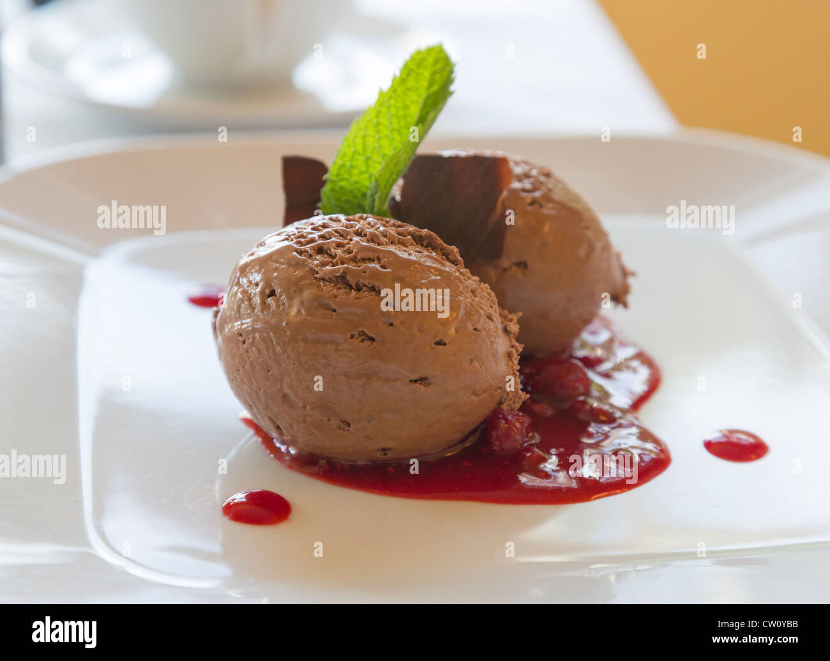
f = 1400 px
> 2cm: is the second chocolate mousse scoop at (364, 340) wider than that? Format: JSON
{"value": true}
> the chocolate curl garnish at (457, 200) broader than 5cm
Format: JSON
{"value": false}
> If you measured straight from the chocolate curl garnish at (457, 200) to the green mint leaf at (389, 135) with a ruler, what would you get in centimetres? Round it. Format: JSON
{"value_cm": 2}
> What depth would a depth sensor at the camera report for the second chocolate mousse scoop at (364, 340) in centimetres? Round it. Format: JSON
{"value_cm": 27}
